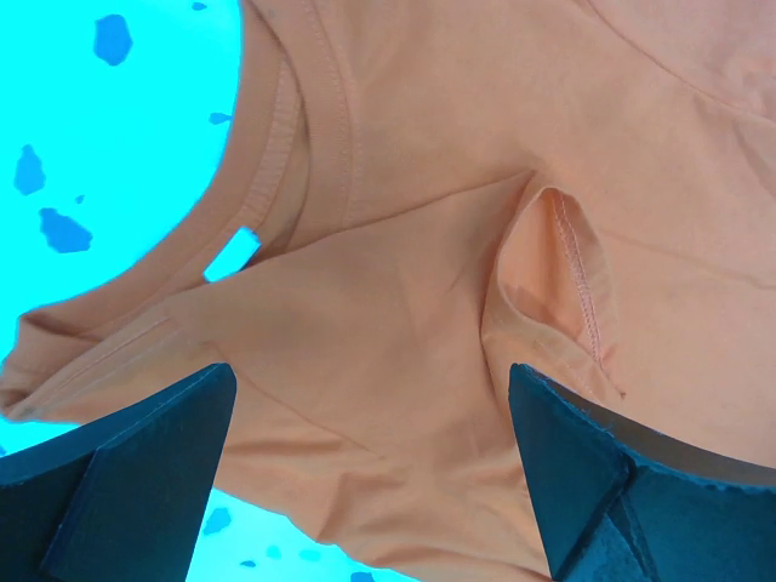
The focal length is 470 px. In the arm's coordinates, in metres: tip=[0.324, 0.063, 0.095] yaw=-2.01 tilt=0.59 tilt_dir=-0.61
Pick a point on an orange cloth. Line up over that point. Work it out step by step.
Orange cloth: at (480, 187)
Spot straight below the gripper: (356, 303)
Gap right in the picture ~ 0.057 m
Gap up in the picture ~ 0.055 m
Picture right, in the arm's axes = (cos(yaw), sin(yaw)) = (cos(-2.01), sin(-2.01)) = (-0.425, -0.905)
Picture up, in the arm's axes = (-sin(yaw), cos(yaw)) = (0.905, -0.425)
Move = gap right * picture right + gap up * picture up = 0.057 * (-0.425, -0.905) + 0.055 * (0.905, -0.425) = (0.026, -0.075) m
Goal = tip + move = (0.324, 0.063) + (0.026, -0.075) = (0.350, -0.012) m
Distance to move = sqrt(0.026**2 + (-0.075)**2) = 0.079 m
Already lined up (within 0.02 m)? 0.079 >= 0.02, so no
